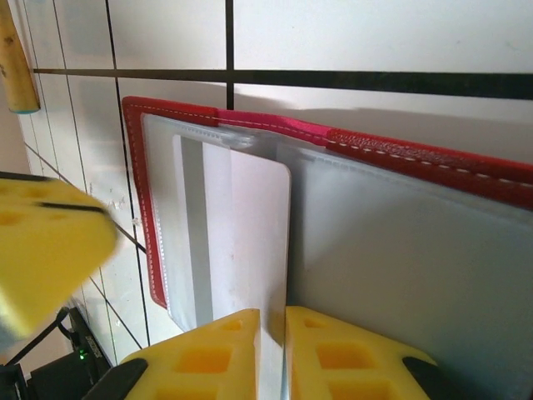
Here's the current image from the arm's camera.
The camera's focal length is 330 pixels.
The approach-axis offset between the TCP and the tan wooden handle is 26.4 cm.
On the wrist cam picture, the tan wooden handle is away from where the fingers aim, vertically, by 1.8 cm up.
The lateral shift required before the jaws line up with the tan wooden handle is 24.4 cm to the left.
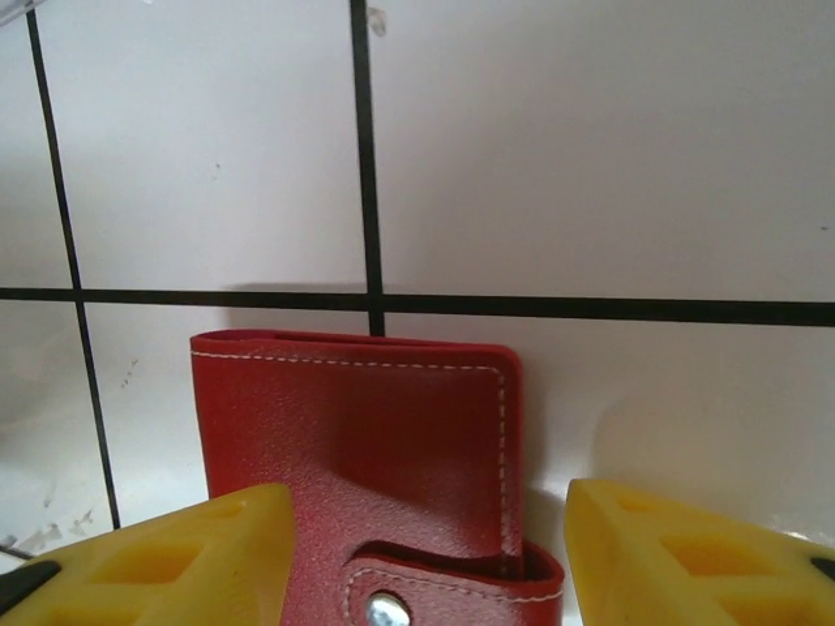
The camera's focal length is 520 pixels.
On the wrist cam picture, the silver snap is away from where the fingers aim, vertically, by 2.4 cm down.
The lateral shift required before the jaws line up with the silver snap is 0.8 cm to the left.
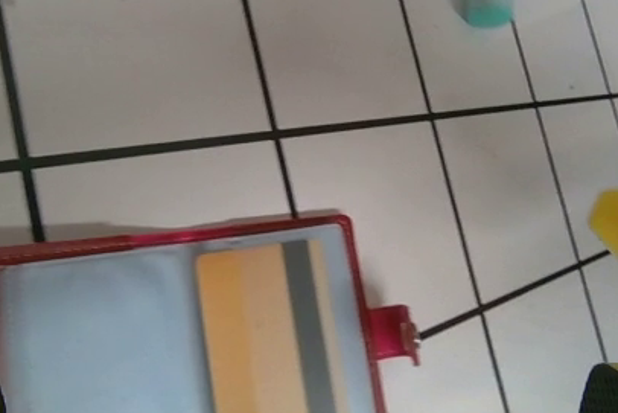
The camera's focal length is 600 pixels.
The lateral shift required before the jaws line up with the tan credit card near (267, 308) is 0.8 cm to the left.
